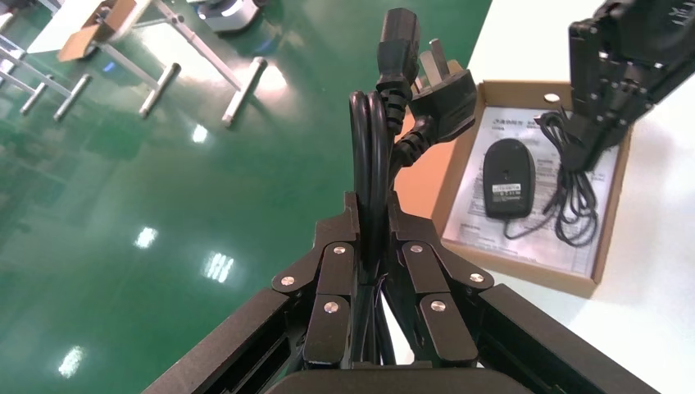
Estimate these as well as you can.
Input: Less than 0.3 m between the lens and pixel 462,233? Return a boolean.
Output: false
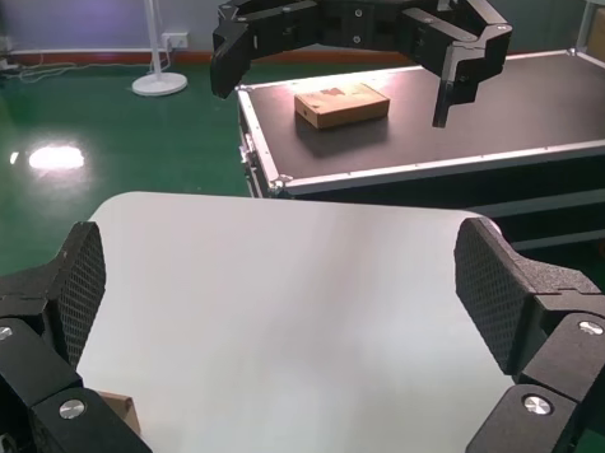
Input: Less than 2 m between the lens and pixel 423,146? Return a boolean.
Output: true
